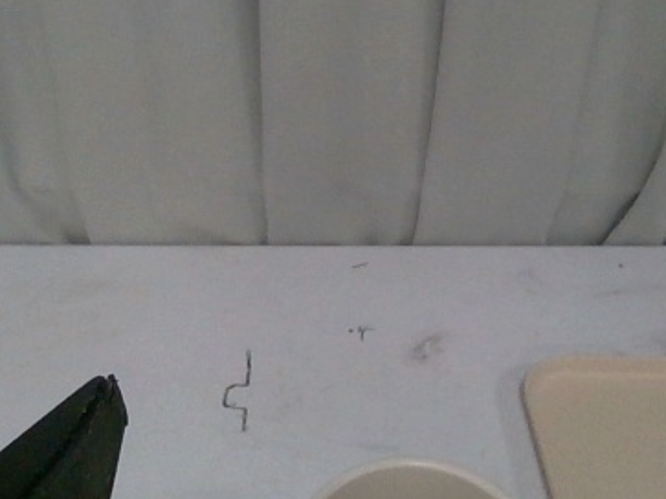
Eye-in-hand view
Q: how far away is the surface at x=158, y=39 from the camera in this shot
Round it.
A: 47 centimetres
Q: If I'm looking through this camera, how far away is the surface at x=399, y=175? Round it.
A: 55 centimetres
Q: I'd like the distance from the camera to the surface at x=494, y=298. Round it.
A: 55 centimetres
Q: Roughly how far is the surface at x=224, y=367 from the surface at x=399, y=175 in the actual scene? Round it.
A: 19 centimetres
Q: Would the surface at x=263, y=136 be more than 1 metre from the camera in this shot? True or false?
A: false
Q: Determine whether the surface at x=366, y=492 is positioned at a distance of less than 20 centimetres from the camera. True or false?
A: false
